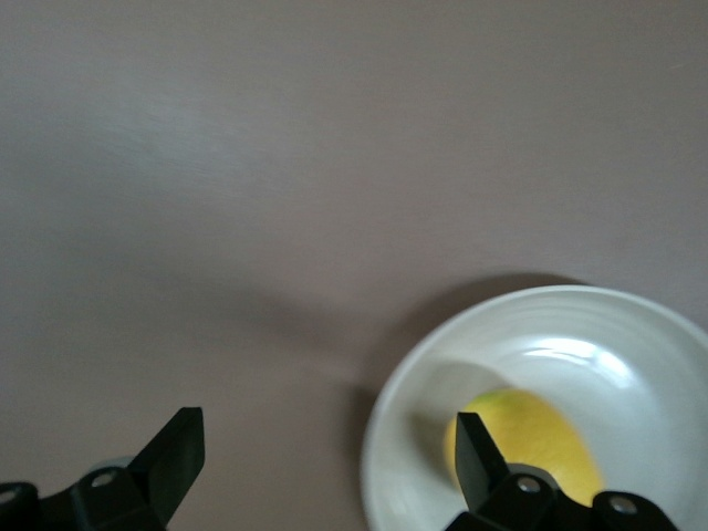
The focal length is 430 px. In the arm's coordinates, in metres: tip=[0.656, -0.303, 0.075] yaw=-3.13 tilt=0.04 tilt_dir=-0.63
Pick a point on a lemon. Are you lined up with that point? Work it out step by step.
Lemon: pixel (529, 430)
Going straight down, the gripper lands at: (344, 371)
Gap right in the picture ≈ 0.084 m
Gap up in the picture ≈ -0.011 m
Picture right, in the arm's axes = (cos(yaw), sin(yaw)) = (cos(-3.13), sin(-3.13)) = (-1.000, -0.012)
Picture up, in the arm's axes = (-sin(yaw), cos(yaw)) = (0.012, -1.000)
Move = gap right * picture right + gap up * picture up = 0.084 * (-1.000, -0.012) + (-0.011) * (0.012, -1.000) = (-0.084, 0.010) m
Goal = tip + move = (0.656, -0.303) + (-0.084, 0.010) = (0.572, -0.293) m
Distance to move = sqrt((-0.084)^2 + 0.010^2) = 0.085 m
Lined up (within 0.02 m)? 0.085 >= 0.02, so no
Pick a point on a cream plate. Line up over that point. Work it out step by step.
Cream plate: pixel (617, 360)
Going straight down, the gripper lands at: (344, 371)
Gap right in the picture ≈ 0.146 m
Gap up in the picture ≈ 0.008 m
Picture right, in the arm's axes = (cos(yaw), sin(yaw)) = (cos(-3.13), sin(-3.13)) = (-1.000, -0.012)
Picture up, in the arm's axes = (-sin(yaw), cos(yaw)) = (0.012, -1.000)
Move = gap right * picture right + gap up * picture up = 0.146 * (-1.000, -0.012) + 0.008 * (0.012, -1.000) = (-0.146, -0.010) m
Goal = tip + move = (0.656, -0.303) + (-0.146, -0.010) = (0.510, -0.313) m
Distance to move = sqrt((-0.146)^2 + (-0.010)^2) = 0.146 m
Lined up already (within 0.02 m)? 0.146 >= 0.02, so no
